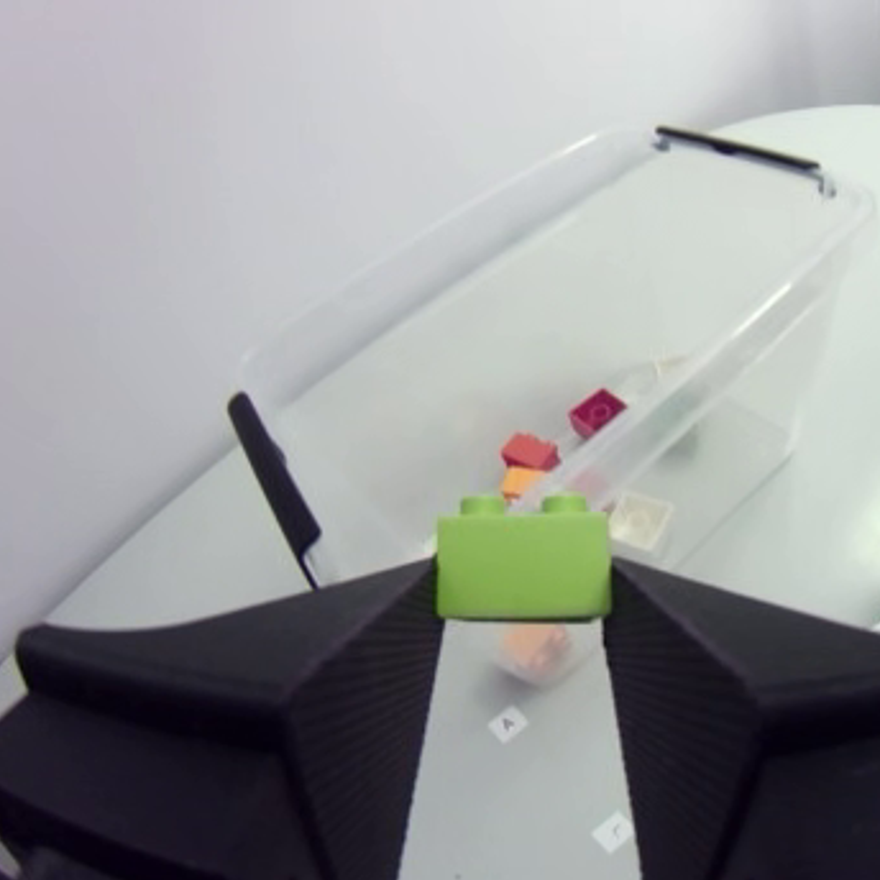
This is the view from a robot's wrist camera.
Q1. Find the lime brick. Give the pixel, then the depth in cm.
A1. (x=525, y=556), 10.1 cm

Q2. Find the depth of the container at (x=397, y=290). (Unit: cm) Tell me briefly.
A2. The camera is 29.6 cm from the container at (x=397, y=290).

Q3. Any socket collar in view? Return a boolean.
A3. false

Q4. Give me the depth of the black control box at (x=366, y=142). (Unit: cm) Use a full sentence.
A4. I'd need a view that shows the black control box, and this one doesn't.

